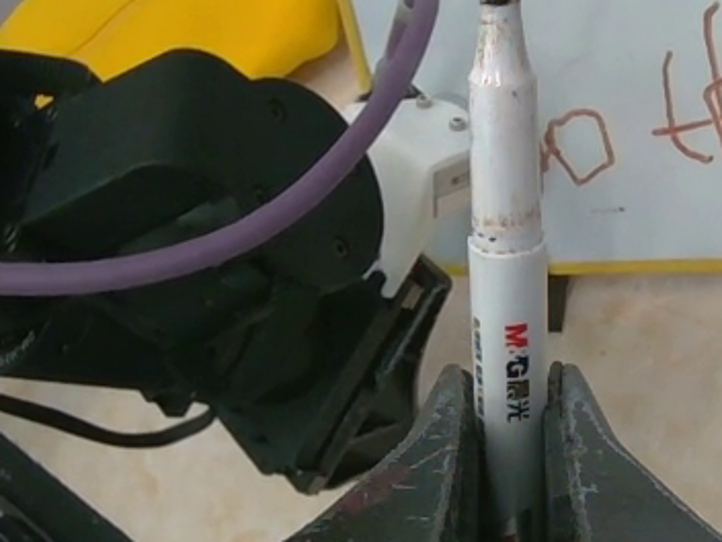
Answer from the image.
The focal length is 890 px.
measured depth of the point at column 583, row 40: 0.342 metres
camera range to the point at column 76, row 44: 0.674 metres
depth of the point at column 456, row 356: 0.437 metres
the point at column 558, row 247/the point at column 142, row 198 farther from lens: the point at column 558, row 247
